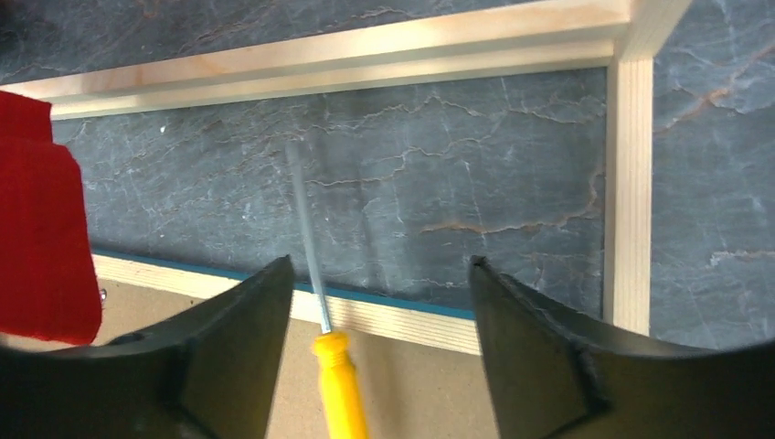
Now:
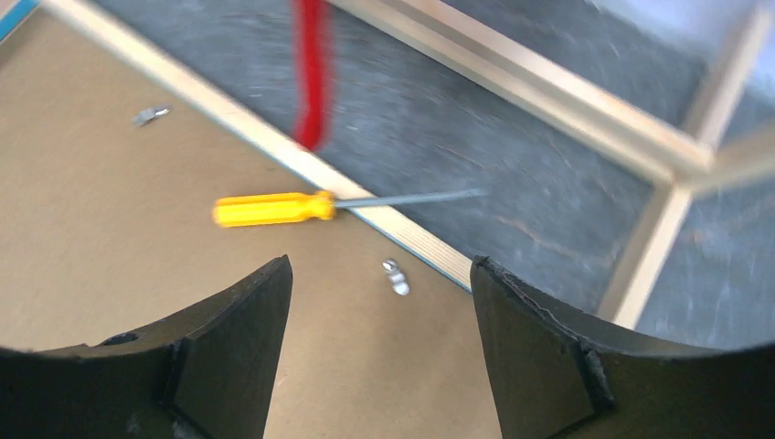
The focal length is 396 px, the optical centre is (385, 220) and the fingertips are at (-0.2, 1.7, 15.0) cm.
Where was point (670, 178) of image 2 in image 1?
[610, 50]
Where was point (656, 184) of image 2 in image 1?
[604, 64]
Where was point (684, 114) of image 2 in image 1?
out of view
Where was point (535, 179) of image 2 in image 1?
[444, 157]
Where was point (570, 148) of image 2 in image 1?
[469, 91]
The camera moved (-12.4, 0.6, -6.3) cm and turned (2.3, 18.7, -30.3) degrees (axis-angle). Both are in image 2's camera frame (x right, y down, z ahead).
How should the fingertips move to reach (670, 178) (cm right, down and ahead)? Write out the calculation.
Same point in image 1: (610, 50)
Lens distortion: small
With the camera's turn undone = (610, 50) rotated by (-2.3, -18.7, 30.3) degrees = (506, 175)
Disparity in x = 506 - 670 = -164 px
Pixels from centre = 506 - 385 = 121 px
Depth = (focal length * move right - pixels from centre * move ahead) / disparity = (396 * (-12.4) - 121 * (-6.3)) / (-164) = (-4910.4 - (-762.3)) / (-164) = -4148.1 / (-164) = 25.3 cm
Right of the camera: about 18.4 cm
Down from the camera: about -2.7 cm
From the fingertips = (right, down, depth) - fingertips = (18.4, -2.7, 25.3) - (-0.2, 1.7, 15.0) = (18.6, -4.4, 10.3) cm
Between the fingers? no
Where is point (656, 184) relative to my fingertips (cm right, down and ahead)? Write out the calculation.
Same point in image 1: (604, 64)
Lens distortion: small
With the camera's turn undone = (604, 64) rotated by (-2.3, -18.7, 30.3) degrees = (497, 183)
Disparity in x = 497 - 656 = -159 px
Pixels from centre = 497 - 385 = 112 px
Depth = (focal length * move right - pixels from centre * move ahead) / disparity = (396 * (-12.4) - 112 * (-6.3)) / (-159) = (-4910.4 - (-705.6)) / (-159) = -4204.8 / (-159) = 26.4 cm
Right of the camera: about 18.3 cm
Down from the camera: about -2.5 cm
From the fingertips = (right, down, depth) - fingertips = (18.3, -2.5, 26.4) - (-0.2, 1.7, 15.0) = (18.5, -4.2, 11.4) cm
Between the fingers? no
